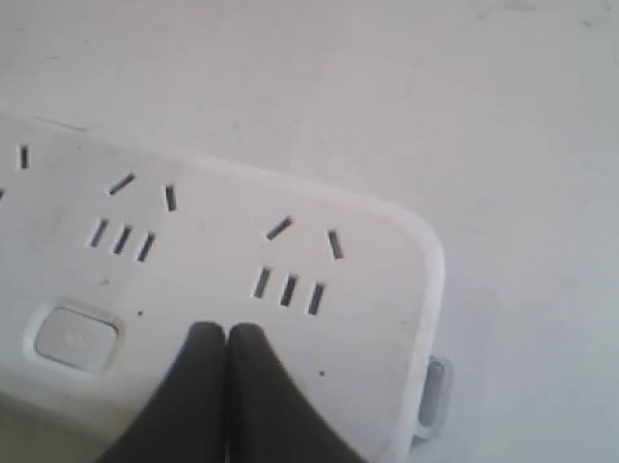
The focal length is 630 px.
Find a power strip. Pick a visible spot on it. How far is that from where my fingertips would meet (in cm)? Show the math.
Where the fingertips would meet: at (224, 376), depth ≈ 12.0 cm
Power strip: at (32, 260), depth ≈ 13.5 cm
Forward = object depth − fingertip depth = 13.5 − 12.0 = 1.5 cm
Right of the fingertips ≈ -4.1 cm
Down from the fingertips ≈ -2.1 cm
Total distance = √(forward² + right² + down²) = √(1.5² + (-4.1)² + (-2.1)²) = 4.8 cm
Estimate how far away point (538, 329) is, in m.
0.16
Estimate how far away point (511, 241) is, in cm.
17.0
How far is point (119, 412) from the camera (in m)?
0.12
